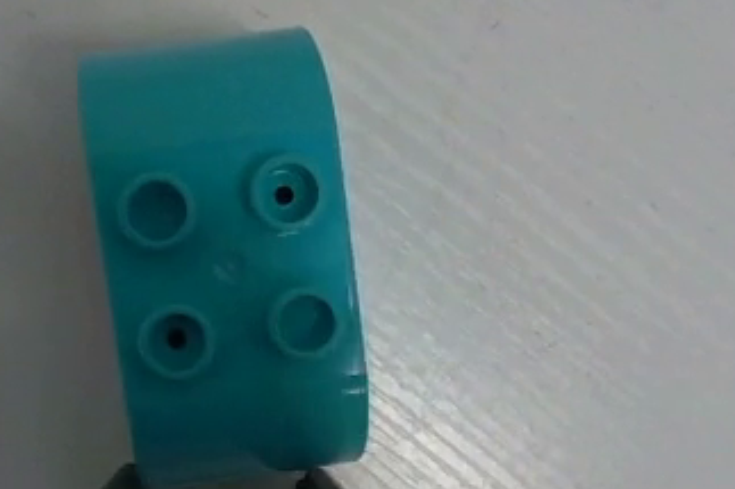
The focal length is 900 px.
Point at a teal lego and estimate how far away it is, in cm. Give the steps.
Position in the image: (224, 280)
Edges: (199, 44), (253, 470)
Size in the image = sqrt((253 - 199)^2 + (470 - 44)^2) = 429 px
Actual size ≈ 5.9 cm
Depth = focal length * actual size / size in the image = 900 * 5.9 / 429 = 12.4 cm
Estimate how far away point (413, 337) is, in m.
0.152
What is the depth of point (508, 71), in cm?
14.9
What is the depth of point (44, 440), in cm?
14.9
